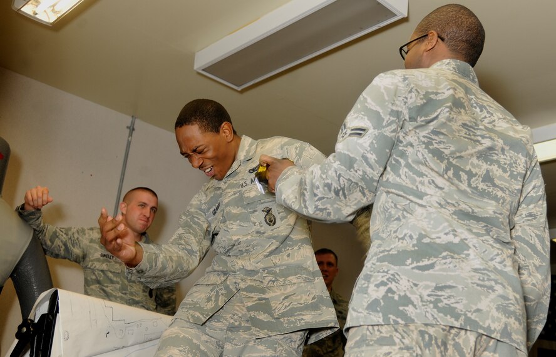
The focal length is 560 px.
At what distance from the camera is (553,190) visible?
5855 millimetres

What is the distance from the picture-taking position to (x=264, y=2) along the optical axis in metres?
3.26

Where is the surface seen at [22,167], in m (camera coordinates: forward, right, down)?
(4.24, -1.93, -0.08)

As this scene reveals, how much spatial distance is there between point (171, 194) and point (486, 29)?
3.01 m

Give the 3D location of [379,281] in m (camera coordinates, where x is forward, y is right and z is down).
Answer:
(1.25, 0.22, 0.23)

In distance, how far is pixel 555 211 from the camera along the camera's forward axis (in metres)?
6.61

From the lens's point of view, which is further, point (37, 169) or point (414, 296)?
point (37, 169)

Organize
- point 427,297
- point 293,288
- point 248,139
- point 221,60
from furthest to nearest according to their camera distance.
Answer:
point 221,60 > point 248,139 > point 293,288 > point 427,297

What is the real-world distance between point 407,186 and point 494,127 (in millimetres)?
323

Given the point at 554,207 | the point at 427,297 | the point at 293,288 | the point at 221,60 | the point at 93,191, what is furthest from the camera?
the point at 554,207

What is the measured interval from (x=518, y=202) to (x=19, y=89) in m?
3.94

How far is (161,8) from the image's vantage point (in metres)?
3.38

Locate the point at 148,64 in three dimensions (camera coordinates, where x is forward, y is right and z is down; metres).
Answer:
(4.08, -0.94, -0.82)

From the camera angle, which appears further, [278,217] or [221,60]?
[221,60]

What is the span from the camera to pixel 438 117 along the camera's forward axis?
53.6 inches

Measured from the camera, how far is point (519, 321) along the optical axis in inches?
48.2

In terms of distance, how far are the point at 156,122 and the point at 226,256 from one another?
10.3 feet

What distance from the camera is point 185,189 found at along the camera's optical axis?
5.24 meters

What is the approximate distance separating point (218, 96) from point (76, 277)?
179cm

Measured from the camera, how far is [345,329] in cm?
129

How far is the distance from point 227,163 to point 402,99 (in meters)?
1.15

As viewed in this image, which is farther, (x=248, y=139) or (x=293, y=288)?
(x=248, y=139)

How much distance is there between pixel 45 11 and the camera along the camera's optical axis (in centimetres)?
316
